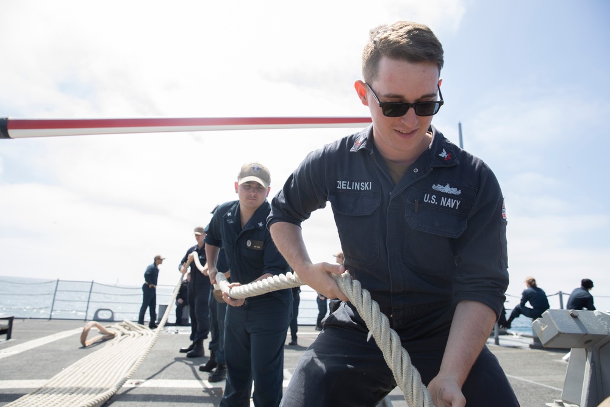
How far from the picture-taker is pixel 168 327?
10.8m

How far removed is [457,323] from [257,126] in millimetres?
3234

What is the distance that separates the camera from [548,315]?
9.09 ft

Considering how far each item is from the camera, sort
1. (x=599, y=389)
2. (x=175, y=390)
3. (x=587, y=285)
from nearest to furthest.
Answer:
1. (x=599, y=389)
2. (x=175, y=390)
3. (x=587, y=285)

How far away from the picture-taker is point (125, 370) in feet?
15.6

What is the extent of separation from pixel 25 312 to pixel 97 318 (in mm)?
5110

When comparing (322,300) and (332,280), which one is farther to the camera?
(322,300)

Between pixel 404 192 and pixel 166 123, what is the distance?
2.73 metres

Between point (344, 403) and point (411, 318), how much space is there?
0.40 meters

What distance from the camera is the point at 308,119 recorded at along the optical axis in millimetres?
4379

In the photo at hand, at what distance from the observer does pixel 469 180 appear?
1.66 m

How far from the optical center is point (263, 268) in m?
3.51

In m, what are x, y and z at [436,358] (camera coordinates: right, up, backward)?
(0.50, -0.58, -1.65)

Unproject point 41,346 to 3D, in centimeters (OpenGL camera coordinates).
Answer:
(-421, -228, -700)

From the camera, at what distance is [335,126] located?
458cm

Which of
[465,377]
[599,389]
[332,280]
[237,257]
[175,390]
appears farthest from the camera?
[175,390]

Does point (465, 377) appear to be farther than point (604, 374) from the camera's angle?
No

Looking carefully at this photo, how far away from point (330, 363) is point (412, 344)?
32 cm

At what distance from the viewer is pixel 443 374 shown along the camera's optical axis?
4.41 feet

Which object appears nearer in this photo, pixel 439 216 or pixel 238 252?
pixel 439 216

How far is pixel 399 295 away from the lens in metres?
1.69

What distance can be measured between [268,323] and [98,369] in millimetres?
2807

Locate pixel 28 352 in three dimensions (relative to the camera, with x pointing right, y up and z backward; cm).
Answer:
(-402, -216, -636)
